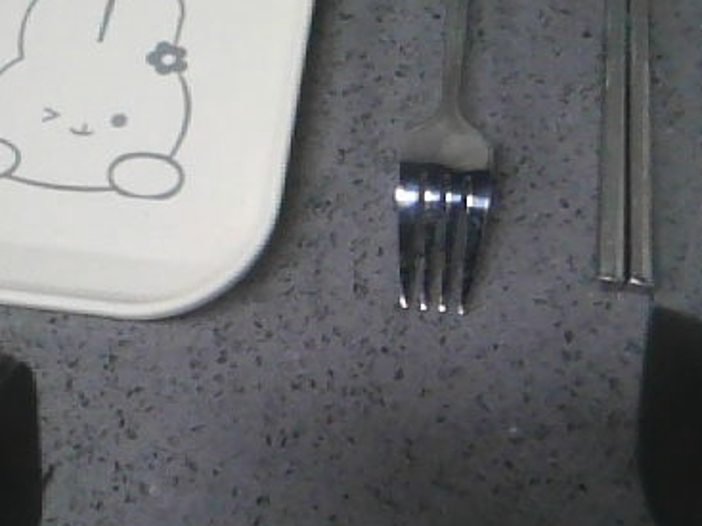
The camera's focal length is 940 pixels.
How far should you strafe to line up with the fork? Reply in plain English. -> Just about 1.1 inches right.
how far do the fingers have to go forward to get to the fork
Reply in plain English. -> That'd be 5.3 inches.
